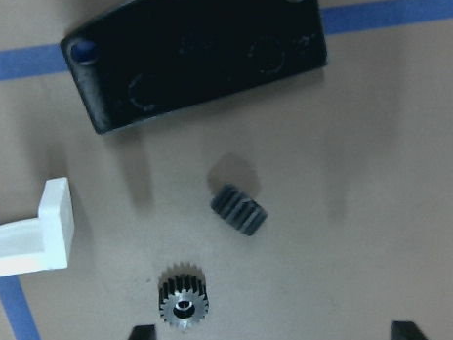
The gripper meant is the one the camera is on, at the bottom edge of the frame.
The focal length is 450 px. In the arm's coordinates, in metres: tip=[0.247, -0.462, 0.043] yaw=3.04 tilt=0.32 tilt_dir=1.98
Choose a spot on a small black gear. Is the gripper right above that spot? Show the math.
Small black gear: pixel (183, 299)
Where the gripper would land: (246, 263)
Error right in the image ≈ -0.030 m
Error up in the image ≈ -0.009 m
Image right, in the arm's axes = (cos(yaw), sin(yaw)) = (cos(3.04), sin(3.04)) = (-0.995, 0.101)
Image up, in the arm's axes = (-sin(yaw), cos(yaw)) = (-0.101, -0.995)
Move = error right * image right + error up * image up = -0.030 * (-0.995, 0.101) + (-0.009) * (-0.101, -0.995) = (0.031, 0.006) m
Goal = tip + move = (0.247, -0.462) + (0.031, 0.006) = (0.278, -0.456) m
Distance to move = sqrt(0.031^2 + 0.006^2) = 0.032 m
Lined up (within 0.02 m)? 0.032 >= 0.02, so no
